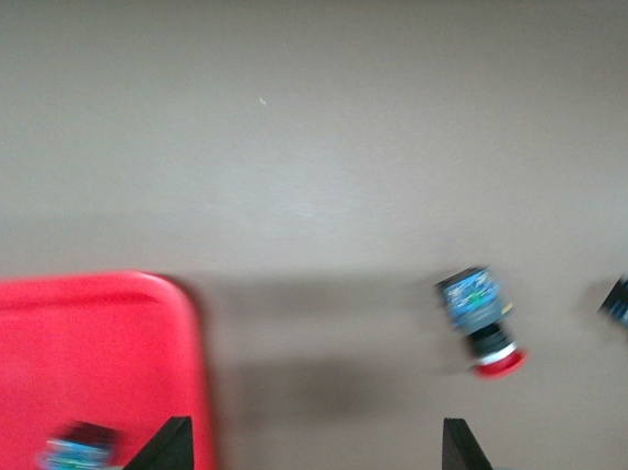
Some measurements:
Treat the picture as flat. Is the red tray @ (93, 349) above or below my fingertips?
Above.
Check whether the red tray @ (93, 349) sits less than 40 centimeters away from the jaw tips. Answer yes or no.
Yes.
